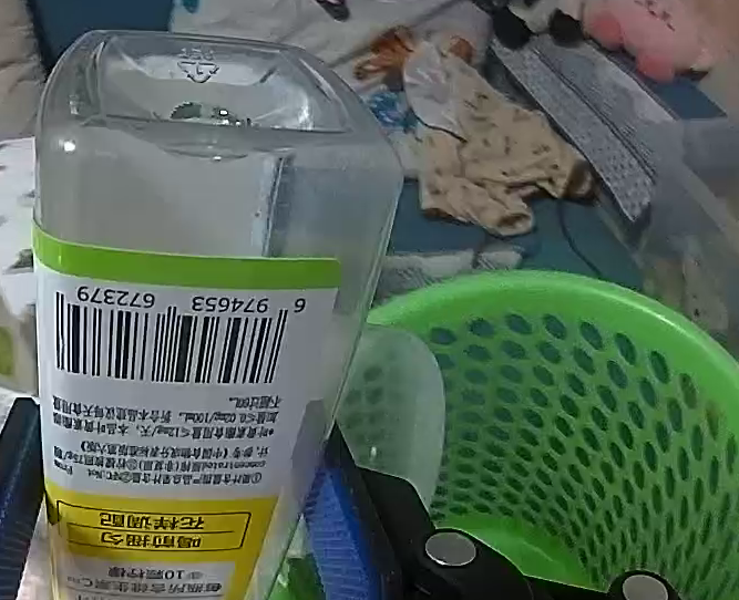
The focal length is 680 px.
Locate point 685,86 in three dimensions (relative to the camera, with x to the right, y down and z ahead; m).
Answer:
(0.548, -0.327, 1.016)

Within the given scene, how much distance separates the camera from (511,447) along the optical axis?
0.47 m

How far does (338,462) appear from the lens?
0.10 m

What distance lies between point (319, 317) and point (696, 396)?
0.34 m

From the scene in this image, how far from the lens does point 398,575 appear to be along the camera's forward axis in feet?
0.27

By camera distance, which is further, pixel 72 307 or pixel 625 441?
pixel 625 441

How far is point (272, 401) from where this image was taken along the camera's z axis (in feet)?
0.29

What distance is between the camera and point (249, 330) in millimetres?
82

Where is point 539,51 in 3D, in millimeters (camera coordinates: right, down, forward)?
(333, -439, 1181)

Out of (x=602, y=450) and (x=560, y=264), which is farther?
(x=560, y=264)

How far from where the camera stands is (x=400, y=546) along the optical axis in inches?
3.40

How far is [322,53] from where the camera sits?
1.14 metres

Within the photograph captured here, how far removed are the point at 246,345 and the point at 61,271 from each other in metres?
0.02

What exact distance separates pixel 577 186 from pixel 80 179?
1062 mm

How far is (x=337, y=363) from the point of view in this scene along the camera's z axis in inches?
3.59

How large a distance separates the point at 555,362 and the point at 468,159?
70.3cm

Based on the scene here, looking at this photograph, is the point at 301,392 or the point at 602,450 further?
the point at 602,450
